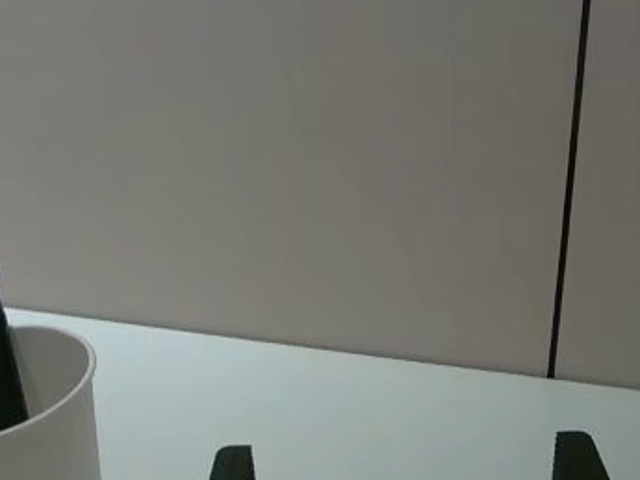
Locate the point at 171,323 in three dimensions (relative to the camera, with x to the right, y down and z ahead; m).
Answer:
(-0.115, 0.066, 0.586)

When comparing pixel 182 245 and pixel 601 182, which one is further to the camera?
pixel 182 245

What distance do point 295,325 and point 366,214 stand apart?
0.361ft

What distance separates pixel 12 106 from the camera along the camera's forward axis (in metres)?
0.549

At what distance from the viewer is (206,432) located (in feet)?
1.526

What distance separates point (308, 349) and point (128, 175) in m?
0.183

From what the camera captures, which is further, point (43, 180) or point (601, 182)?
point (43, 180)

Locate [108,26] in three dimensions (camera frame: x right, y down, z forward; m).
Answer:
(-0.139, -0.142, 0.500)

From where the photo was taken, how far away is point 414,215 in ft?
1.602

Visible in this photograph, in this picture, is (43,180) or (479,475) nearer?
(479,475)

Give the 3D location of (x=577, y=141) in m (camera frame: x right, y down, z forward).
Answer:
(0.158, -0.060, 0.435)

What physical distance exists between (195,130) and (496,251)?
0.724ft

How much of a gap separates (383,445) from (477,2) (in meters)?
0.272

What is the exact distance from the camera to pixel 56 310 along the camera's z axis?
24.19 inches

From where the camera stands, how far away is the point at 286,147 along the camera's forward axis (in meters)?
0.497

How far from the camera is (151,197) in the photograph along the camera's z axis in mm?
546

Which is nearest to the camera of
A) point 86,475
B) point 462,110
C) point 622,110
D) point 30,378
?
point 86,475

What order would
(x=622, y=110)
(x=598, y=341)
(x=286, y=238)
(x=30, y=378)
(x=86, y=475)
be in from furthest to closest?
(x=286, y=238), (x=598, y=341), (x=622, y=110), (x=30, y=378), (x=86, y=475)

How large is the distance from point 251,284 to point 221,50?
0.171 metres

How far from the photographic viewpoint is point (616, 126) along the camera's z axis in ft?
1.385

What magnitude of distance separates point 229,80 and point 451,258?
0.623 feet

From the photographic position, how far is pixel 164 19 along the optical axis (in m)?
0.486

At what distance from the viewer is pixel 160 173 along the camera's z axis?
53.5 cm
